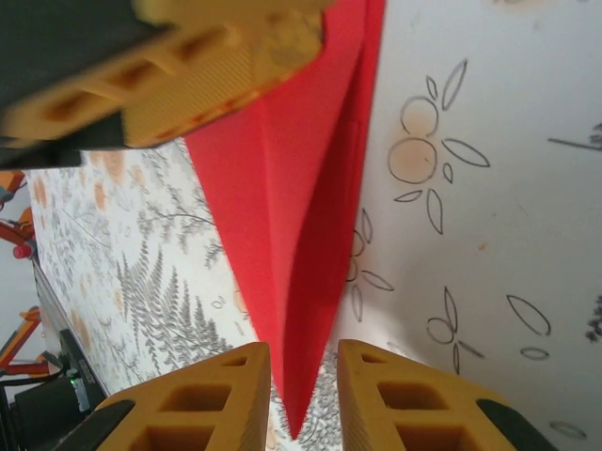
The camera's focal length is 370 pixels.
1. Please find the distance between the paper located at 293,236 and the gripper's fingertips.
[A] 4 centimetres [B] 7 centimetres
[A]
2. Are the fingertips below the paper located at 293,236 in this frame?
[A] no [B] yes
[B]
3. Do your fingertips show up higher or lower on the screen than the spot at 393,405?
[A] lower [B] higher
[B]
